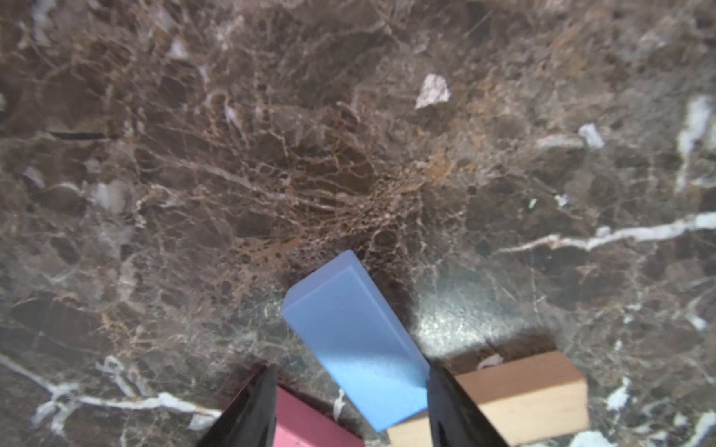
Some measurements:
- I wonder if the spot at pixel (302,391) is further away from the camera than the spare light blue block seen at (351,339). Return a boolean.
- true
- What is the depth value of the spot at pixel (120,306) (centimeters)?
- Close to 10.3 cm.
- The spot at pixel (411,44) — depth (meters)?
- That's 0.081 m.
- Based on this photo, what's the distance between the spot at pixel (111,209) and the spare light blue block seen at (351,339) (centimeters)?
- Roughly 9.3 cm.
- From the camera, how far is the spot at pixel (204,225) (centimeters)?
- About 9.5 cm from the camera.
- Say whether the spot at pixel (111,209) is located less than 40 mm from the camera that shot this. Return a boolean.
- false
